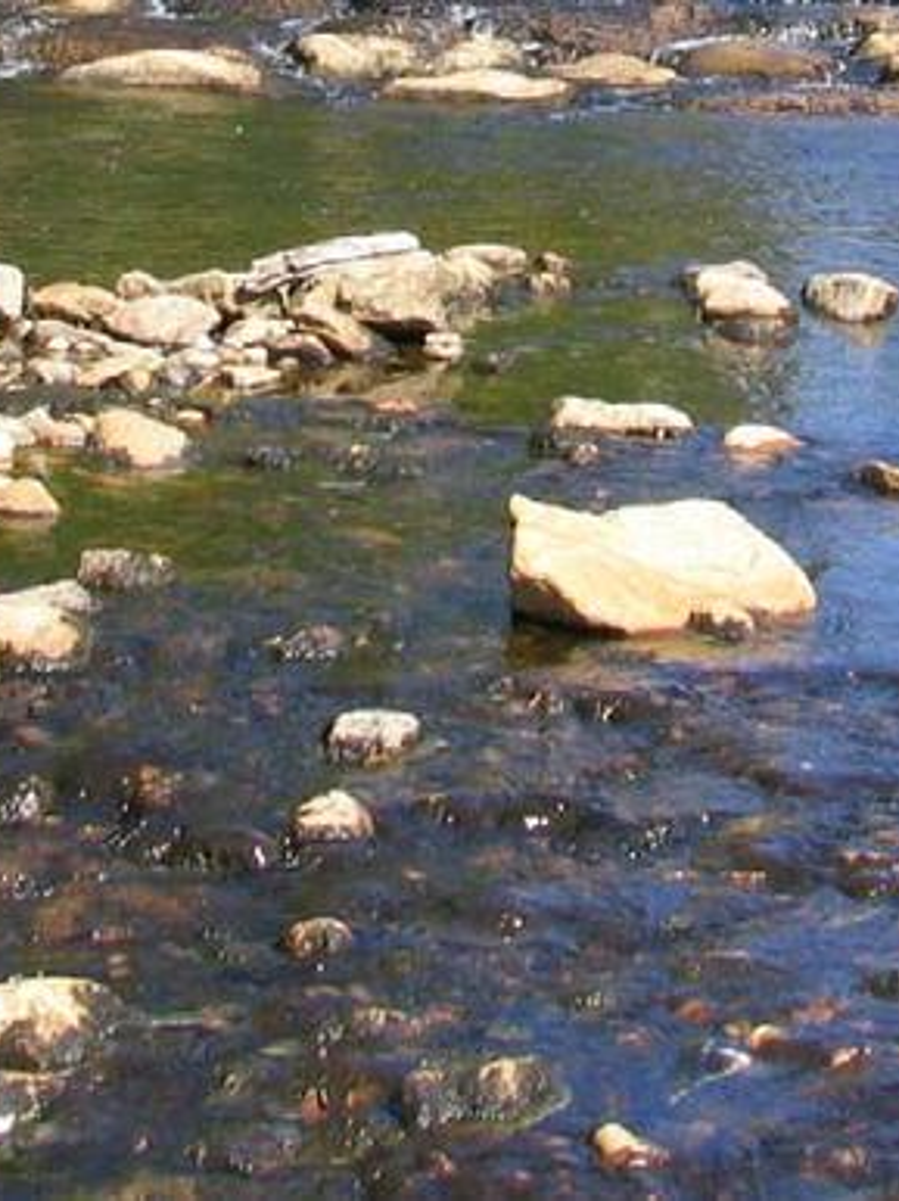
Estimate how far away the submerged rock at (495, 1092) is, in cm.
655.9
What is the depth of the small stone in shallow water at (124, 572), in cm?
1043.0
